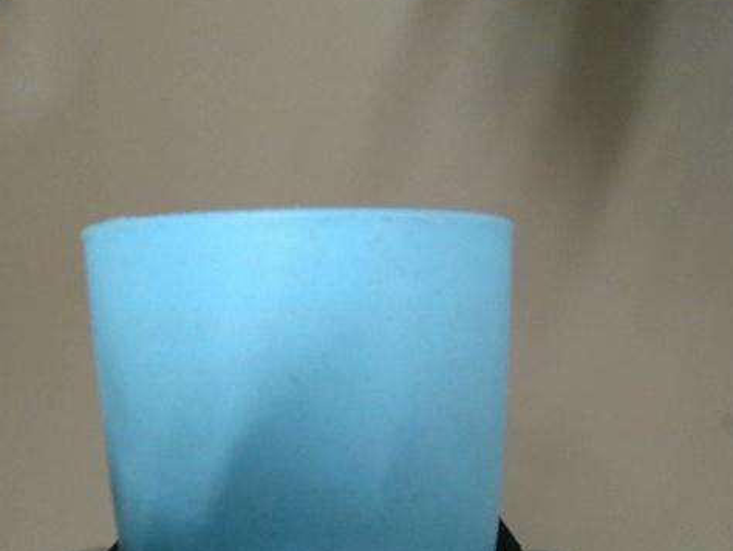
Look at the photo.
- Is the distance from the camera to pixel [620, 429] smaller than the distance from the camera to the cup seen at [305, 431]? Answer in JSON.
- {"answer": false}
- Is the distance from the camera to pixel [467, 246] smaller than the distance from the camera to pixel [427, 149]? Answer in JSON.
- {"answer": true}
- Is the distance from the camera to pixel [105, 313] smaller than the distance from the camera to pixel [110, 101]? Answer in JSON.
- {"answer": true}
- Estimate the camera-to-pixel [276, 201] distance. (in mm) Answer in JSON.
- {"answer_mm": 465}
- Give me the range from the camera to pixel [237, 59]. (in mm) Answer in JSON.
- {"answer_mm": 454}
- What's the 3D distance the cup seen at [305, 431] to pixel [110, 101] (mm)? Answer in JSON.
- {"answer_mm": 459}
